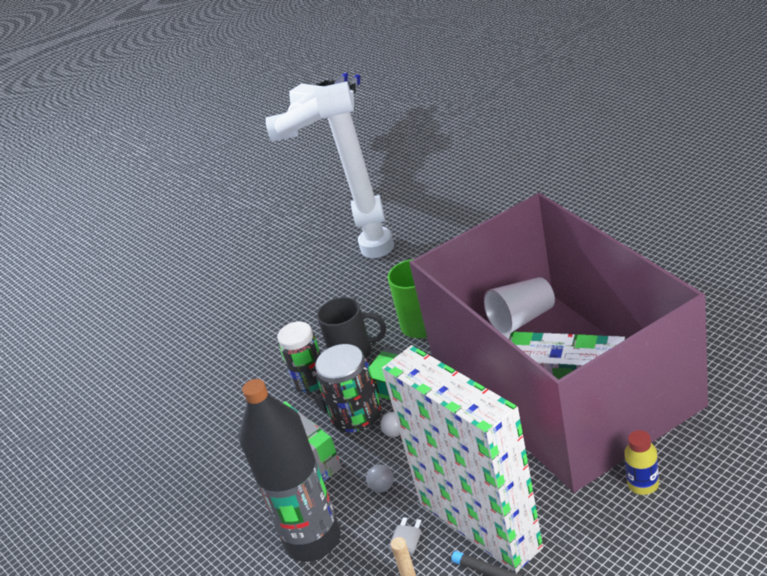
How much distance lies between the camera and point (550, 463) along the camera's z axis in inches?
60.70

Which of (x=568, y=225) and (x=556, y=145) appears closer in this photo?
(x=568, y=225)

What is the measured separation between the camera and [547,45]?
2643mm

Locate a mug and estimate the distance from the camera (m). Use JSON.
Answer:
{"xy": [349, 328], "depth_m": 1.790}

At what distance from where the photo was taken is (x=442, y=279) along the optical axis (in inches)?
67.49

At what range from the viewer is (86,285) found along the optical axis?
2217 millimetres

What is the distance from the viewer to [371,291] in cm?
199.4

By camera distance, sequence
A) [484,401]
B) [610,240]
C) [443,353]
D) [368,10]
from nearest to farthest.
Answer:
[484,401]
[610,240]
[443,353]
[368,10]

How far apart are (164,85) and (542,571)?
77.83 inches

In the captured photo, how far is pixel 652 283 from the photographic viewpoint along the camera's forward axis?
5.113 feet

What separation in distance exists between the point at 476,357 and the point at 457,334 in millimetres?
50

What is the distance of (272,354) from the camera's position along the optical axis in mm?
1908

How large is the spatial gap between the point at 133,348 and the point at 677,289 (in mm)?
1039

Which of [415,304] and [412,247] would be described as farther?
[412,247]

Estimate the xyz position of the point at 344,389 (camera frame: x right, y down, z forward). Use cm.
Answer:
(-6.2, 15.9, 164.1)

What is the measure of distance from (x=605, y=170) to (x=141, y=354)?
1.000m

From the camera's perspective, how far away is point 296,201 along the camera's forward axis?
7.567ft

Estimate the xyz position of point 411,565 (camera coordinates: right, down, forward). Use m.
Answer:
(0.038, 0.380, 1.431)
